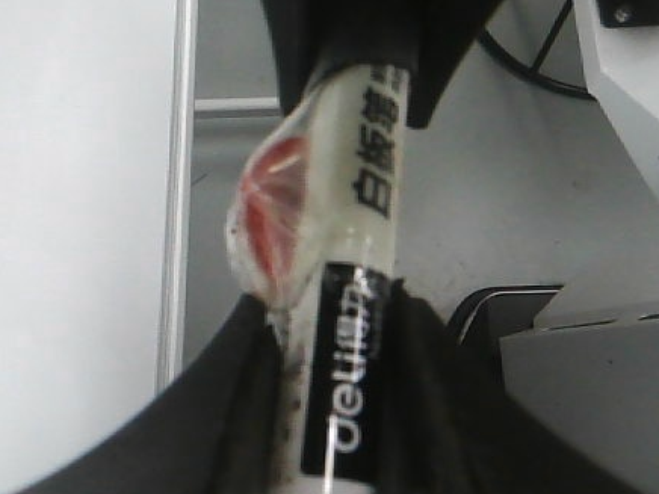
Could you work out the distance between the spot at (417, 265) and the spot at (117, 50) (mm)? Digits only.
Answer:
782
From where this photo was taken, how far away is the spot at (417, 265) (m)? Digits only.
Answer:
1.145
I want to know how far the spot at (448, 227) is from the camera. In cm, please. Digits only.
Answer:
116.2
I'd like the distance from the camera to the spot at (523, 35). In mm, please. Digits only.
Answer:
1255
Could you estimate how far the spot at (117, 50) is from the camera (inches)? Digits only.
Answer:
16.5
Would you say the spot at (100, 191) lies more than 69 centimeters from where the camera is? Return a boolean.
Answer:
False
